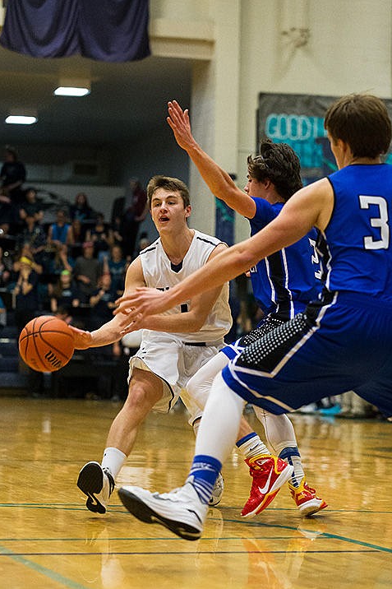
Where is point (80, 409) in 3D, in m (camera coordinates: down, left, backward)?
(1.53, 1.53, -12.54)

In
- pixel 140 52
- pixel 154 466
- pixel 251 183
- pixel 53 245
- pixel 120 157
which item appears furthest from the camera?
pixel 120 157

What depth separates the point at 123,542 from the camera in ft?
12.1

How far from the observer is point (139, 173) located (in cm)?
2373

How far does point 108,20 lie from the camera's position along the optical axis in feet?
46.9

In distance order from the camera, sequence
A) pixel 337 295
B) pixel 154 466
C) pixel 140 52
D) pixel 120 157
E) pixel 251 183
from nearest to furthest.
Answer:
pixel 337 295
pixel 251 183
pixel 154 466
pixel 140 52
pixel 120 157

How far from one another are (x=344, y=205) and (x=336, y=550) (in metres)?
1.40

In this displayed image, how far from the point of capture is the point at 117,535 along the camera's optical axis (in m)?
3.85

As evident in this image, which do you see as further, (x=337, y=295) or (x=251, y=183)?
(x=251, y=183)

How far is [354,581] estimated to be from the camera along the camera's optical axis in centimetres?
316

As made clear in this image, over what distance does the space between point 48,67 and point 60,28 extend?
208cm

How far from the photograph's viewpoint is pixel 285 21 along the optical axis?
50.0ft

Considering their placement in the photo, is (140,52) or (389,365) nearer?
(389,365)

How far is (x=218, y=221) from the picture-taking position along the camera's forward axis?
14.7 m

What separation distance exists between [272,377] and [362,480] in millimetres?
3063

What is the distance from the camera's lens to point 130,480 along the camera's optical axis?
5.47 metres

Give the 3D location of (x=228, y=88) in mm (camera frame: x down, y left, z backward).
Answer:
(-3261, -521, -14922)

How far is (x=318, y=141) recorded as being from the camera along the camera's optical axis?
49.1ft

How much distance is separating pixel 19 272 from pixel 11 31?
166 inches

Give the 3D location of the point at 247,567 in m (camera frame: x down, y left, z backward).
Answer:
(0.96, -0.18, -3.32)

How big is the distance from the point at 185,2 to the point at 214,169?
38.2ft

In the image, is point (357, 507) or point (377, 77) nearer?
point (357, 507)

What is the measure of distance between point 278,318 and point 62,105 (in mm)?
16369
